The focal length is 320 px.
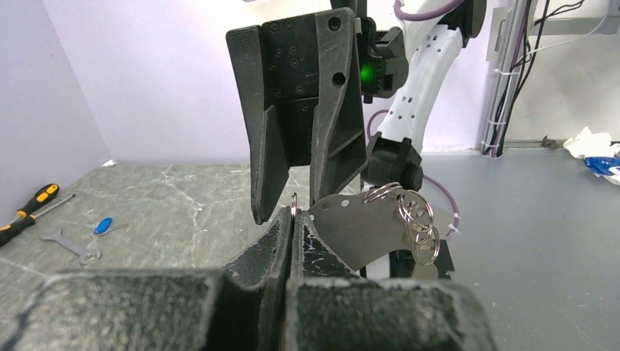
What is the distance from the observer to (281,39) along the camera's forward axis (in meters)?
0.200

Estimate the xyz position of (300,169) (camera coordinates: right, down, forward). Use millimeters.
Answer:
(-19, -19, 737)

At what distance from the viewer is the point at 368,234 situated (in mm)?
150

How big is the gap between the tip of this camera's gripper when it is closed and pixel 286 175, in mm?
68

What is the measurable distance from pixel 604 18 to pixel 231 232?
805 millimetres

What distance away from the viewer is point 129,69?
2.520ft

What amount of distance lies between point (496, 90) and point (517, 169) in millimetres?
174

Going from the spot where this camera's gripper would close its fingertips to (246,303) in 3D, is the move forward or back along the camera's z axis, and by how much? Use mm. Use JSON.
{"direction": "back", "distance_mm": 106}

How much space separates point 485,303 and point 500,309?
1.7 cm

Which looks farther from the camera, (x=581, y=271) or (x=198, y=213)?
(x=198, y=213)

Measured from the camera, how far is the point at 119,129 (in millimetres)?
854

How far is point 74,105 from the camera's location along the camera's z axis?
78.8 cm

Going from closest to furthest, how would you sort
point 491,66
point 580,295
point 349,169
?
point 349,169
point 580,295
point 491,66

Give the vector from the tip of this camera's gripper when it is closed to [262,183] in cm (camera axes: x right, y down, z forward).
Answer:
(-1.9, -1.4, 2.2)

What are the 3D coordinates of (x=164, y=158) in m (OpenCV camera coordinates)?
(-0.407, -0.054, 0.882)

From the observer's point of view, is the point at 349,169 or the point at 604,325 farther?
the point at 604,325

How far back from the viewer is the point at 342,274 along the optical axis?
0.074 meters

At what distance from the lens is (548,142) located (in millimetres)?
753

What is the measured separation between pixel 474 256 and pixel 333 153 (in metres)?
0.382

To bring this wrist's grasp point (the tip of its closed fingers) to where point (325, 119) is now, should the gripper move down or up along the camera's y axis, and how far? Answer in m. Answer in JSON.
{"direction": "up", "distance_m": 0.050}

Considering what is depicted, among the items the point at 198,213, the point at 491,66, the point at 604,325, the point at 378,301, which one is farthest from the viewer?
the point at 491,66

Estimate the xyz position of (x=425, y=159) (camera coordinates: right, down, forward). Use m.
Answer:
(0.270, -0.041, 0.729)

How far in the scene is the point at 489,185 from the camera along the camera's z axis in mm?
618

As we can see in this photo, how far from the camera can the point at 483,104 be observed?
0.710m

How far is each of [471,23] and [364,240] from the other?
0.448 m

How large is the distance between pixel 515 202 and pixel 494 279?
21.0 cm

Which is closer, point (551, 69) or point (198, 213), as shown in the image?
point (198, 213)
